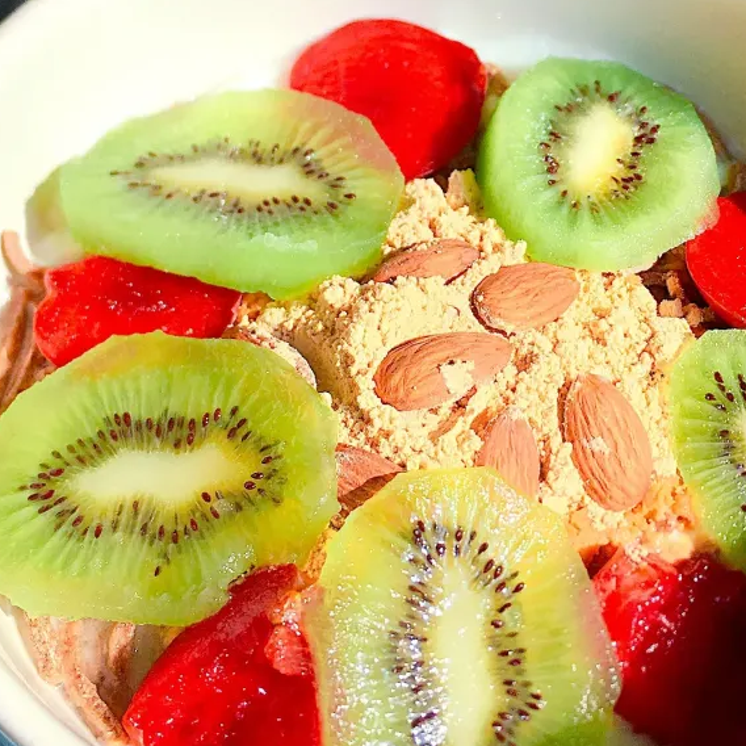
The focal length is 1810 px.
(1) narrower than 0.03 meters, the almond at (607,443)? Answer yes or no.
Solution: Yes
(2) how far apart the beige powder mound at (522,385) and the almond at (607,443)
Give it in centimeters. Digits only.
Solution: 1.6
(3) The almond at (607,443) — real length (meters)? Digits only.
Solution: 0.021
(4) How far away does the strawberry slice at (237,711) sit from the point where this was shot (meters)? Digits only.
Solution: 0.251
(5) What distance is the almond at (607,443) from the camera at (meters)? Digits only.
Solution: 0.273
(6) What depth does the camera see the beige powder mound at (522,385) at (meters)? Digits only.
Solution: 0.279
